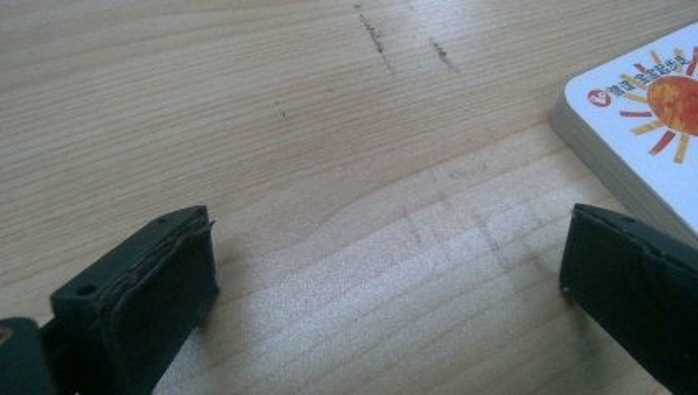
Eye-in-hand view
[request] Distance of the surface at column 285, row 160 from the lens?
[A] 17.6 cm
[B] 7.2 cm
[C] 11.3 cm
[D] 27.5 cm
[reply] C
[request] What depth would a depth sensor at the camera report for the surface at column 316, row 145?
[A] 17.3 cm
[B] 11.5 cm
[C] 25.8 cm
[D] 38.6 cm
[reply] B
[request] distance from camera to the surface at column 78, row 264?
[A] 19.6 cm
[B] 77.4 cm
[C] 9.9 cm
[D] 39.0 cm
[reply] C
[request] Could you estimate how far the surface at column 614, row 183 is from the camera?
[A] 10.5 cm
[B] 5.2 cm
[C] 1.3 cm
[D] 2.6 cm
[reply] A
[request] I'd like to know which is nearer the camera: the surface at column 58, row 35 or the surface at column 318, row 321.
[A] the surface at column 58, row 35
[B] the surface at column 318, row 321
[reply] B
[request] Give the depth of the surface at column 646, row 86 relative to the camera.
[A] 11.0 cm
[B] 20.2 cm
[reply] A
